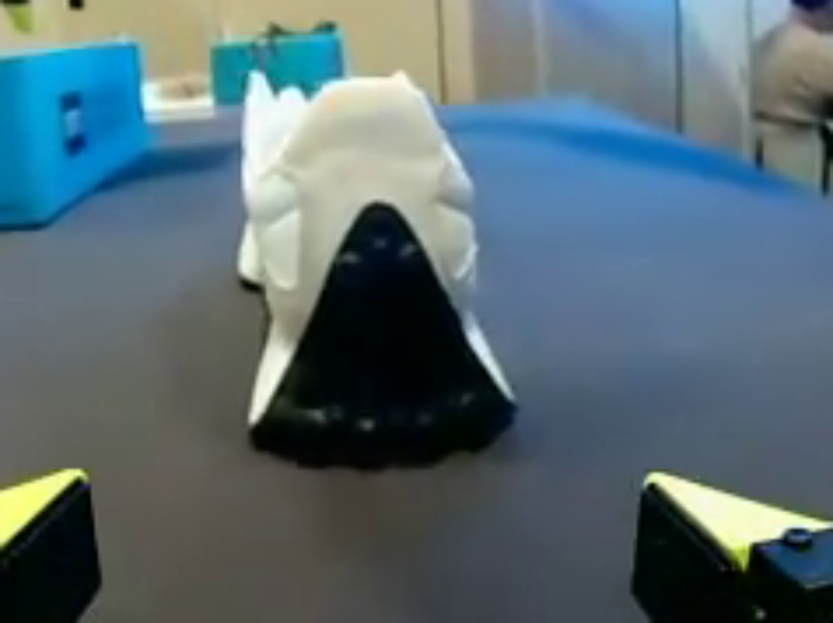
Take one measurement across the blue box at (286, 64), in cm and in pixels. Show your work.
True size ≈ 35.3 cm
Endpoints: (210, 76), (342, 57)
Size in pixels = √((342 − 210)² + (76 − 57)²) = 133 px
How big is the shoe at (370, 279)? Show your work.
True size ≈ 12.5 cm
Endpoints: (355, 78), (385, 462)
Size in pixels = √((385 − 355)² + (462 − 78)²) = 385 px
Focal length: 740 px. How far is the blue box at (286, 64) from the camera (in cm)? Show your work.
Depth = focal length × true size ÷ size in pixels = 740 × 35.3 ÷ 133 = 196.4 cm
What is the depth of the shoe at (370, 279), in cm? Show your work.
Depth = focal length × true size ÷ size in pixels = 740 × 12.5 ÷ 385 = 24.0 cm
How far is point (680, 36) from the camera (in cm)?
224.4
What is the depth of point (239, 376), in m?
0.304
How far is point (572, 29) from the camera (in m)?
2.293
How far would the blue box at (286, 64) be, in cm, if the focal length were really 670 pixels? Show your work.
Depth = focal length × true size ÷ size in pixels = 670 × 35.3 ÷ 133 = 177.8 cm
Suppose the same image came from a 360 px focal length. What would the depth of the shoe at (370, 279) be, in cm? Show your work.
Depth = focal length × true size ÷ size in pixels = 360 × 12.5 ÷ 385 = 11.7 cm
